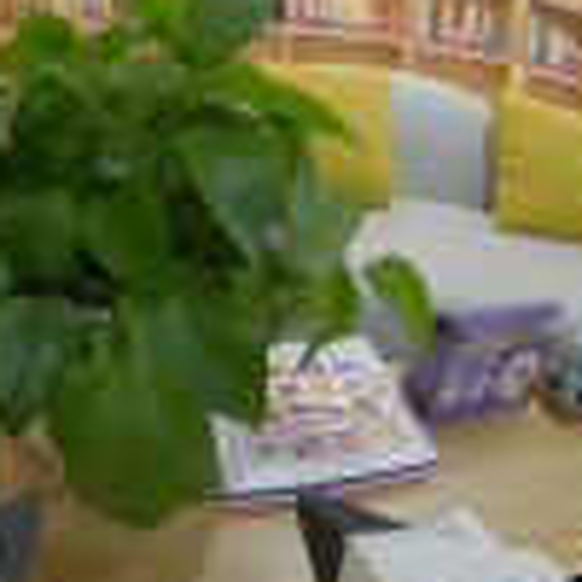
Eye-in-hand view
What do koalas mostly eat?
Koalas mostly eat eucalyptus leaves.
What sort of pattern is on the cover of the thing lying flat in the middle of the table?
a grid of small colourful pictures
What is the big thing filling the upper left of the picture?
a leafy green plant
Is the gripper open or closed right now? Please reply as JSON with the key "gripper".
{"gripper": "open"}
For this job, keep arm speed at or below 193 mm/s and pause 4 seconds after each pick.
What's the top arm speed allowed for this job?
193 mm/s
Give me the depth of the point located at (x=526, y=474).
43.8 cm
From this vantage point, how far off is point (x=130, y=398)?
20.0 cm
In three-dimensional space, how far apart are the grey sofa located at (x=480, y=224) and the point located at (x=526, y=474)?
88.3 cm
